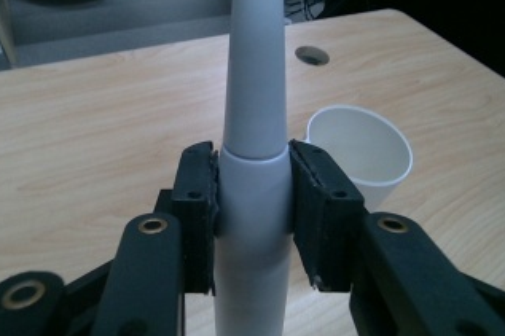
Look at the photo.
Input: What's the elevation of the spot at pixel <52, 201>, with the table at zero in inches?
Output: 0.0
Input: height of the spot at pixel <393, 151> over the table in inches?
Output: 3.3
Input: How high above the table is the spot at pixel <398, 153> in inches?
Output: 3.4
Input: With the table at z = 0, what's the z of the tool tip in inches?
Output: 7.0
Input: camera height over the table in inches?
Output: 10.4
